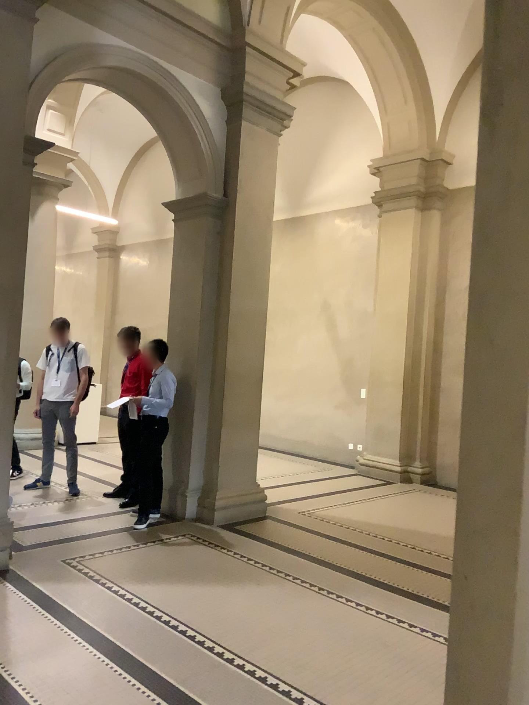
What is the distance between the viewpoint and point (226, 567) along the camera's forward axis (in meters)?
4.42

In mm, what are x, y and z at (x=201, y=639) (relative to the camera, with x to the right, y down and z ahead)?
(-346, 1632, 3270)

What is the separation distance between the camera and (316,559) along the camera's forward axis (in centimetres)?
473

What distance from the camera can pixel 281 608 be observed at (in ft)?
12.3

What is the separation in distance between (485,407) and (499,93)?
652 mm

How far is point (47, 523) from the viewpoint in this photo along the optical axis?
16.4ft

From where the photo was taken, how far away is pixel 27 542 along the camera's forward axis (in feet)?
15.0

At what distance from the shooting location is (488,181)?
1228mm

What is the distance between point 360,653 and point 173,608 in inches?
45.6

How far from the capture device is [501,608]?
1131 millimetres

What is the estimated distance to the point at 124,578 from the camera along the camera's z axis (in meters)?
4.03

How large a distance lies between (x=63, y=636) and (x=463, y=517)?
2769 millimetres

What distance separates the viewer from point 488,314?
1.21 meters

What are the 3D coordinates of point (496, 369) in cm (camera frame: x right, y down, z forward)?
(47, 5, 118)

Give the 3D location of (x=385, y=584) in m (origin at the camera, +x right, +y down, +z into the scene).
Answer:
(0.88, 1.72, 4.25)

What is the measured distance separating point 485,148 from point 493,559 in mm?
837
